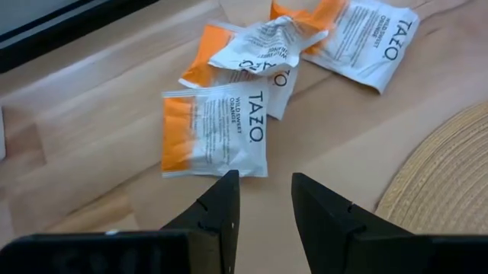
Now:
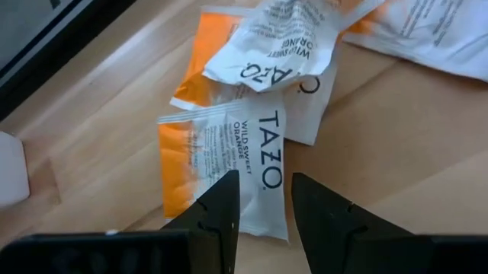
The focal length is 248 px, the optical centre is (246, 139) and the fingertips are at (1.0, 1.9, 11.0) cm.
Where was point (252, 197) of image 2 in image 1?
[241, 148]
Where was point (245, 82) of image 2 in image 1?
[245, 68]
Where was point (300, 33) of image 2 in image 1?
[281, 44]
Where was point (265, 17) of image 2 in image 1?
[257, 33]
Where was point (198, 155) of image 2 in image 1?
[198, 121]
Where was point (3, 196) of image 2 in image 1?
out of view
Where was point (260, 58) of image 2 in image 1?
[252, 57]
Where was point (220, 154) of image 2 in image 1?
[217, 120]
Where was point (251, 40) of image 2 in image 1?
[245, 46]
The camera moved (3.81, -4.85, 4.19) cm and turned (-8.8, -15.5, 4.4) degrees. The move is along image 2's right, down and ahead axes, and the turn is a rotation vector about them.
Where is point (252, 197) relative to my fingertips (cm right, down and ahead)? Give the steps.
Same point in image 1: (241, 148)
Lens distortion: small
Without the rotation = (241, 148) rotated by (8.8, 15.5, -4.4) degrees = (309, 107)
Disparity in y = 107 - 197 = -90 px
Pixels from centre = 107 - 139 = -32 px
Depth = (focal length * move down - pixels from centre * move ahead) / disparity = (248 * (-4.85) - (-32) * 4.19) / (-90) = (-1202.8 - (-134.08)) / (-90) = -1068.72 / (-90) = 11.9 cm
Right of the camera = (x - centre x) * depth / focal length = (252 - 246) * 11.9 / 248 = 0.3 cm
Down from the camera = (y - centre y) * depth / focal length = (197 - 139) * 11.9 / 248 = 2.8 cm
Offset = (right, down, depth) - fingertips = (0.3, 2.8, 11.9) - (1.0, 1.9, 11.0) = (-0.7, 0.9, 0.9) cm
Between the fingers? maybe
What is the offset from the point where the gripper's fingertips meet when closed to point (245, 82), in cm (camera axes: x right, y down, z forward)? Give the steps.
Same point in image 1: (245, 68)
Lens distortion: small
Without the rotation = (245, 68) rotated by (8.8, 15.5, -4.4) degrees = (308, 19)
Disparity in x = 308 - 245 = 63 px
Pixels from centre = 308 - 246 = 62 px
Depth = (focal length * move right - pixels from centre * move ahead) / disparity = (248 * 3.81 - 62 * 4.19) / 63 = (944.88 - 259.78) / 63 = 685.1 / 63 = 10.9 cm
Right of the camera = (x - centre x) * depth / focal length = (245 - 246) * 10.9 / 248 = 0.0 cm
Down from the camera = (y - centre y) * depth / focal length = (82 - 139) * 10.9 / 248 = -2.5 cm
Offset = (right, down, depth) - fingertips = (0.0, -2.5, 10.9) - (1.0, 1.9, 11.0) = (-1.0, -4.4, -0.1) cm
Between the fingers? no
